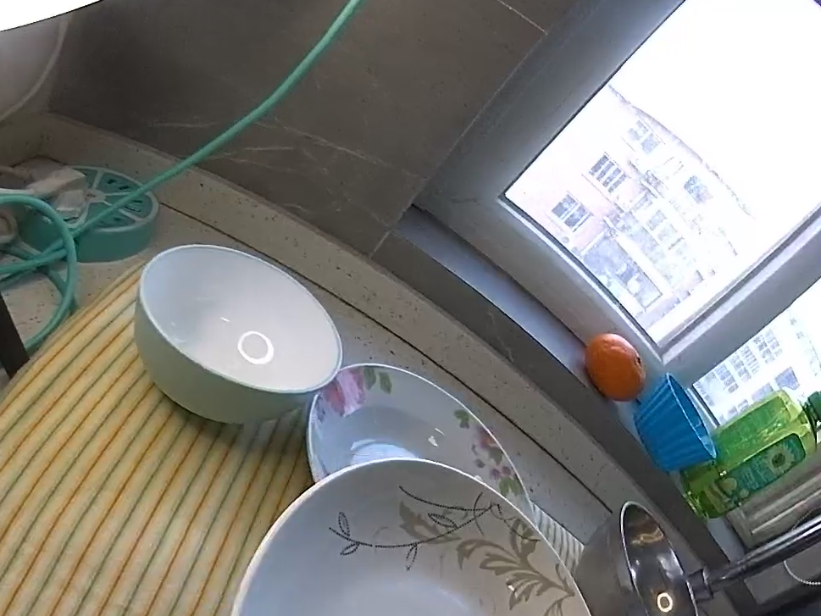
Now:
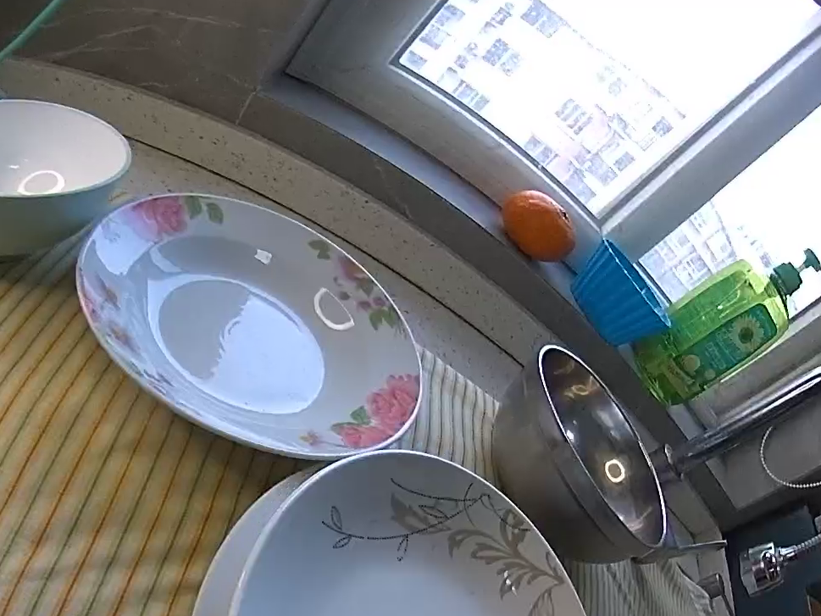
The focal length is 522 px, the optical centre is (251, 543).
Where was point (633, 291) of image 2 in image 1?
[687, 428]
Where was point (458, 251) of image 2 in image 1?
[548, 391]
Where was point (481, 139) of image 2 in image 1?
[572, 278]
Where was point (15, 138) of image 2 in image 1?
[224, 291]
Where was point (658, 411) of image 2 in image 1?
[698, 527]
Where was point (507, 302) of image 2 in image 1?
[583, 437]
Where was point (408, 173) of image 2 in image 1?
[516, 321]
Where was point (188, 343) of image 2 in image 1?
hidden
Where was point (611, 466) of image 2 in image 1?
[662, 598]
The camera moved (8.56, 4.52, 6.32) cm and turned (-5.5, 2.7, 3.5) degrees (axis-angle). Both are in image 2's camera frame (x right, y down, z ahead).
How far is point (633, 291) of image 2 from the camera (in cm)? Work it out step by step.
Same point in image 1: (687, 428)
Lens distortion: too large to triangulate
Depth by eye ≈ 34.2 cm
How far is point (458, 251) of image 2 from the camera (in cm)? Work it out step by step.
Same point in image 1: (548, 391)
Lens distortion: too large to triangulate
Depth by eye ≈ 38.8 cm
